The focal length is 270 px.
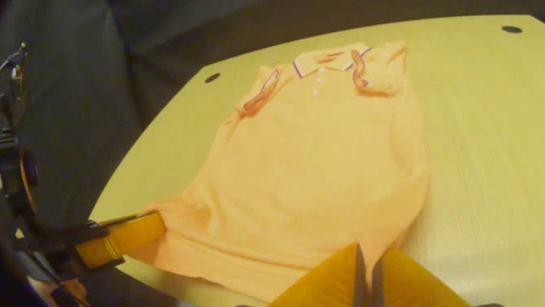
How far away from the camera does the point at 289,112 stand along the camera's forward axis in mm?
406

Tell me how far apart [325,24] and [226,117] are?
1.416ft

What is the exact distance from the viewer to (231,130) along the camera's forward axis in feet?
1.386

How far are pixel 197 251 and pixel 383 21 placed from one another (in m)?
0.722

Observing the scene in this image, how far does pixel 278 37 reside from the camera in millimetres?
727

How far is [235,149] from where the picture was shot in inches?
15.14

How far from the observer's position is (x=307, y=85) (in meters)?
0.456

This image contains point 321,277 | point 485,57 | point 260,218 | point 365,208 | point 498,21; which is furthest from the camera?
point 498,21

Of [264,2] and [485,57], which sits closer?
[485,57]

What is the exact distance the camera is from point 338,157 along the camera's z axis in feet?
0.971

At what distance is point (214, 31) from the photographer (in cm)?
76.8

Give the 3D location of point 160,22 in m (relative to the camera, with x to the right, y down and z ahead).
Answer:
(-0.467, -0.507, 0.792)

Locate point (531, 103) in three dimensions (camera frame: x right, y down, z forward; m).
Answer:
(0.335, -0.074, 0.212)

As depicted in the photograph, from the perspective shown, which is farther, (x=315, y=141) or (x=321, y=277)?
(x=315, y=141)

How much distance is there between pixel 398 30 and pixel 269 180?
52.7 cm

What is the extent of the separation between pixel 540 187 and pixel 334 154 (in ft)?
0.780

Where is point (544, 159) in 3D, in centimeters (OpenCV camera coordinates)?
(27.6, 1.4, 16.1)

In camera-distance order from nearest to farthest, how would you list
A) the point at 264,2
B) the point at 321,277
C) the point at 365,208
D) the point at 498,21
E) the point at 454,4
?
the point at 321,277 < the point at 365,208 < the point at 498,21 < the point at 454,4 < the point at 264,2

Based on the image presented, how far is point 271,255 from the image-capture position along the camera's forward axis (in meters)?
0.231

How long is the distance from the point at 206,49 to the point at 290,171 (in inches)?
28.48

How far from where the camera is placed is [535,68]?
242 mm

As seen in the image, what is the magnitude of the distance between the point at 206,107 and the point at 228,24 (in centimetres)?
37.3

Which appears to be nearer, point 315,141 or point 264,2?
point 315,141
